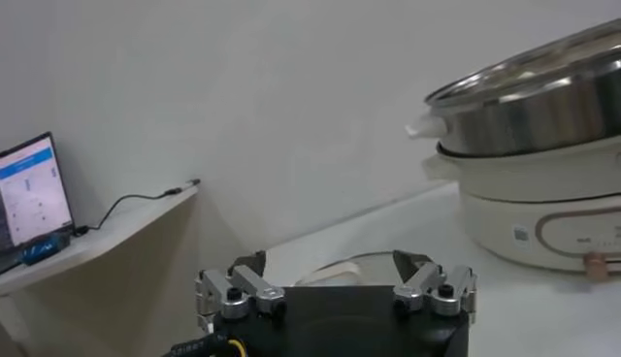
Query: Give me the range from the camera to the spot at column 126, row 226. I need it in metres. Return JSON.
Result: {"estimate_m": 0.523}
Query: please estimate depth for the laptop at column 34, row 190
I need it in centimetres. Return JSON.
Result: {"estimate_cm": 74.5}
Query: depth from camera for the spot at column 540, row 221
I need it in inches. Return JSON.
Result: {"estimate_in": 12.8}
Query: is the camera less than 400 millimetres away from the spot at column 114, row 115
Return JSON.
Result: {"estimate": false}
